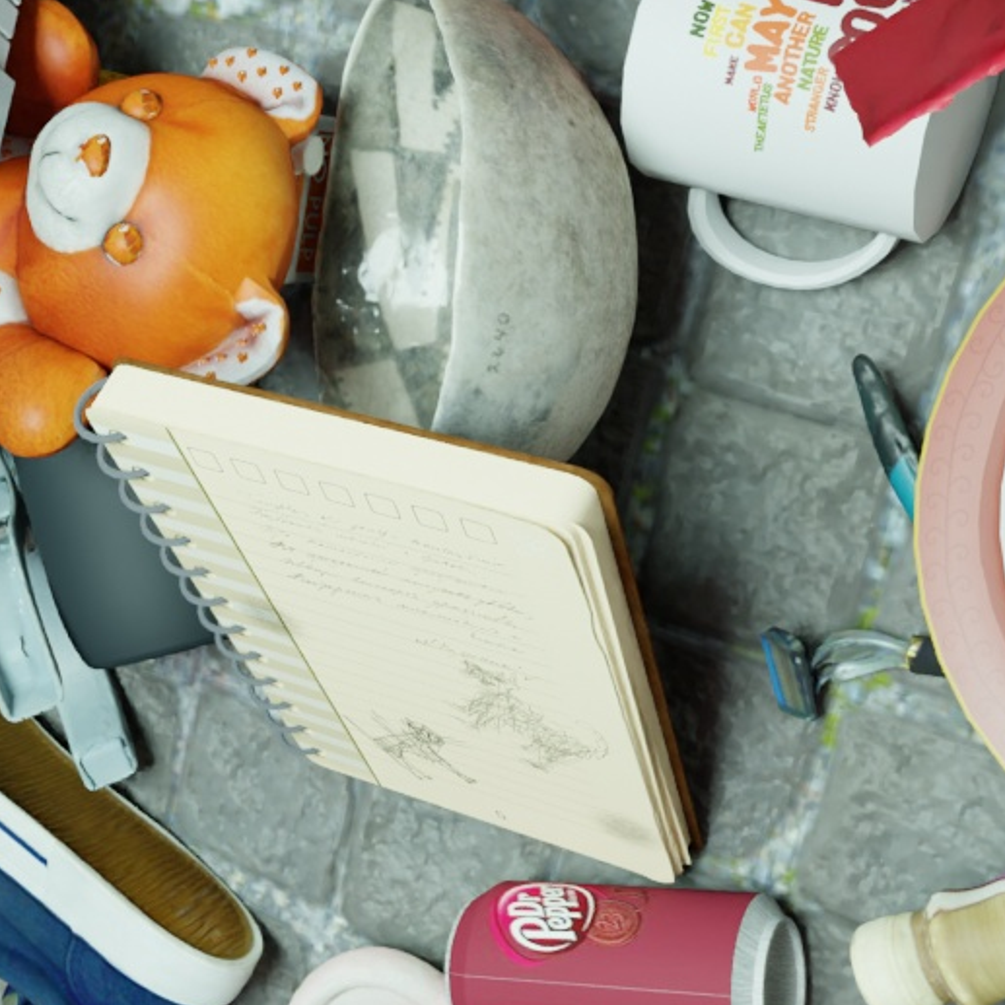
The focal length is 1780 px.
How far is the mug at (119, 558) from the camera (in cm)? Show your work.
Opposite edges: (32, 458), (155, 658)
Actual span ~ 8.9 cm
Apparent span = sqrt((155 - 32)**2 + (658 - 458)**2) = 235 px
Depth = focal length * actual span / apparent span = 1780 * 8.9 / 235 = 67.4 cm
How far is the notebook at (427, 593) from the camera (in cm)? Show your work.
Opposite edges: (112, 372), (691, 860)
Actual span ~ 24.1 cm
Apparent span = sqrt((691 - 112)**2 + (860 - 372)**2) = 757 px
Depth = focal length * actual span / apparent span = 1780 * 24.1 / 757 = 56.7 cm
